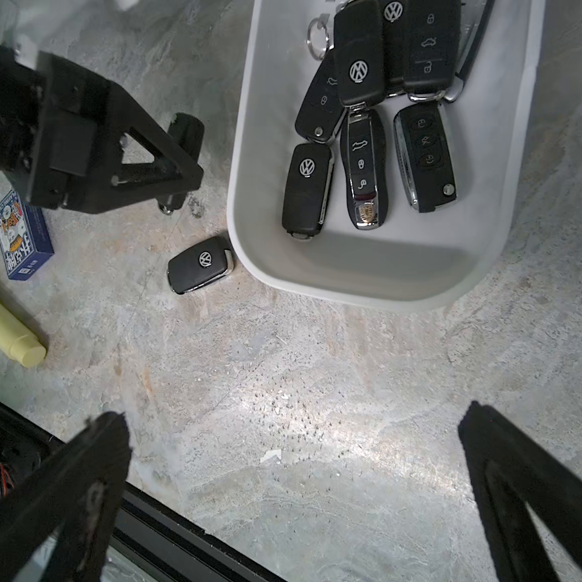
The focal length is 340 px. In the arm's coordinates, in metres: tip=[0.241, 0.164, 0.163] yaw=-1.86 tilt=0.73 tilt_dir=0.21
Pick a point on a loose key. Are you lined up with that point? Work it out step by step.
Loose key: pixel (200, 265)
Going straight down, the gripper lands at: (384, 392)
Error right in the picture ≈ -0.155 m
Error up in the picture ≈ 0.093 m
Picture right, in the arm's axes = (cos(yaw), sin(yaw)) = (cos(-1.86), sin(-1.86)) = (-0.285, -0.958)
Picture up, in the arm's axes = (-sin(yaw), cos(yaw)) = (0.958, -0.285)
Move = error right × picture right + error up × picture up = -0.155 × (-0.285, -0.958) + 0.093 × (0.958, -0.285) = (0.133, 0.122) m
Goal = tip + move = (0.241, 0.164) + (0.133, 0.122) = (0.374, 0.286) m
Length of the move = √(0.133² + 0.122²) = 0.180 m
Lined up (within 0.02 m)? 0.180 ≥ 0.02, so no
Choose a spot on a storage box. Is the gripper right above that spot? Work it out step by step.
Storage box: pixel (243, 138)
Going straight down, the gripper lands at: (384, 392)
Error right in the picture ≈ -0.079 m
Error up in the picture ≈ 0.160 m
Picture right, in the arm's axes = (cos(yaw), sin(yaw)) = (cos(-1.86), sin(-1.86)) = (-0.285, -0.958)
Picture up, in the arm's axes = (-sin(yaw), cos(yaw)) = (0.958, -0.285)
Move = error right × picture right + error up × picture up = -0.079 × (-0.285, -0.958) + 0.160 × (0.958, -0.285) = (0.176, 0.030) m
Goal = tip + move = (0.241, 0.164) + (0.176, 0.030) = (0.417, 0.194) m
Length of the move = √(0.176² + 0.030²) = 0.179 m
Lined up (within 0.02 m)? 0.179 ≥ 0.02, so no
